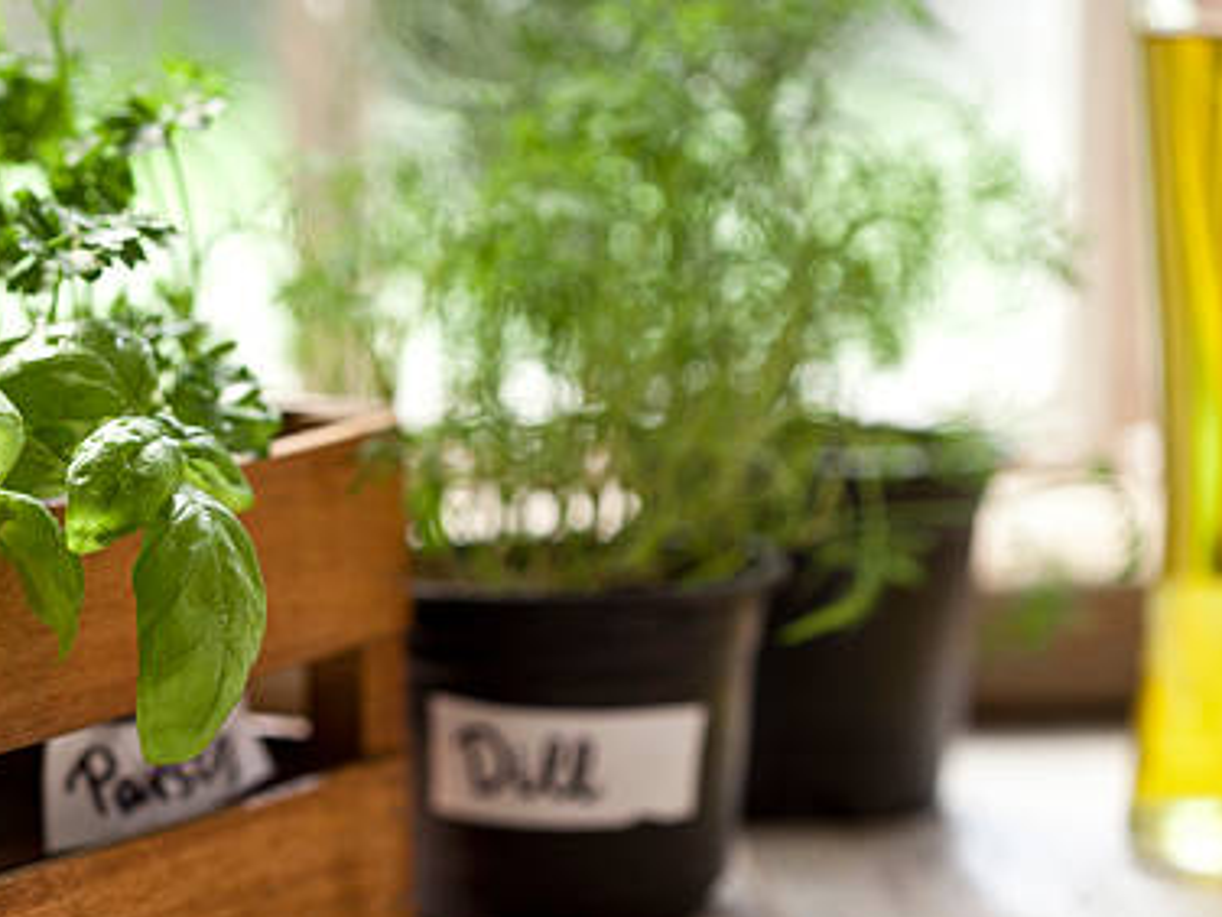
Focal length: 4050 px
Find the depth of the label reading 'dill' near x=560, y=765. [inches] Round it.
50 inches.
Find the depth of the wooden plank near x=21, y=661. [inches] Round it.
43 inches.
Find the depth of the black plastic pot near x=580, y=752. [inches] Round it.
50 inches.
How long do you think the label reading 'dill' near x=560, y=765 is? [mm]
86 millimeters.
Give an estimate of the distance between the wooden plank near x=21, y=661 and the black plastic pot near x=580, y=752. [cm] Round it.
24 centimeters.
